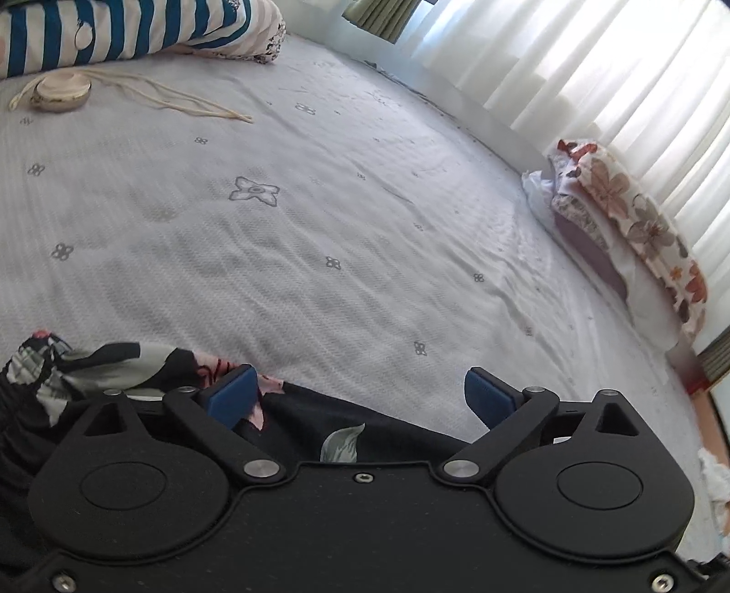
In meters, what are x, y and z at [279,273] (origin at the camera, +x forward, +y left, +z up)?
(0.196, 0.050, 0.008)

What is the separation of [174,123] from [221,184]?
95mm

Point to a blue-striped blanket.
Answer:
(127, 32)

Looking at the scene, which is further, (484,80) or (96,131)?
(484,80)

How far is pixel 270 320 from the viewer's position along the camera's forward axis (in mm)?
170

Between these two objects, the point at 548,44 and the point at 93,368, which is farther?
the point at 548,44

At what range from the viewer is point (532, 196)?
0.852 metres

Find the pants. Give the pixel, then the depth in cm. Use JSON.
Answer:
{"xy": [151, 360], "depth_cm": 11.3}

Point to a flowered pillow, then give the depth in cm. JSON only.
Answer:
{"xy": [634, 227], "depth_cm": 70.2}

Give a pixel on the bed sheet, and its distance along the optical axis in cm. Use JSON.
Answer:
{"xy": [342, 205], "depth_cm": 29.0}

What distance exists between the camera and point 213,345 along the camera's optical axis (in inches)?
5.60

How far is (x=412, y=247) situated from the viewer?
1.001ft

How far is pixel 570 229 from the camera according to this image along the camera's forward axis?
778 millimetres

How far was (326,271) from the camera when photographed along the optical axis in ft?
0.719

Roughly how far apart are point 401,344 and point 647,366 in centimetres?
89.0

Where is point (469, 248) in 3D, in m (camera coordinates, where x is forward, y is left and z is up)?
(0.383, -0.120, 0.043)

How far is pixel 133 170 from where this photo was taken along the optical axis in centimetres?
17.9

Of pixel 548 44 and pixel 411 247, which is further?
pixel 548 44

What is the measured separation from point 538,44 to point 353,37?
0.759 m

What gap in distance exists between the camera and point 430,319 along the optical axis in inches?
9.70

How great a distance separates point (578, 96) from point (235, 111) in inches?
50.25
